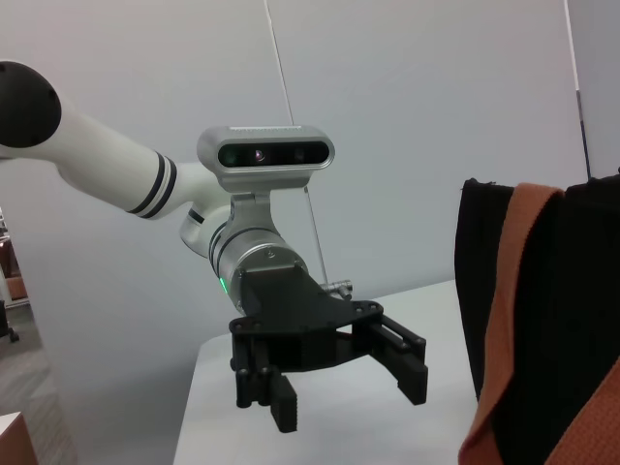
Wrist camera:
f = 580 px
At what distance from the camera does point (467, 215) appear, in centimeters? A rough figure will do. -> 27 centimeters
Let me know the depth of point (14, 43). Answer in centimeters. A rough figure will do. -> 71 centimeters
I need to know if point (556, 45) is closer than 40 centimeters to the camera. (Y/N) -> N
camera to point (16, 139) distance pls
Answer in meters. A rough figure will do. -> 0.39 meters
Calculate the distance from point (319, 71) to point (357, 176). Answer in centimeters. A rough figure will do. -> 15 centimeters
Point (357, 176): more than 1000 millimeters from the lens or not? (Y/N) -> N
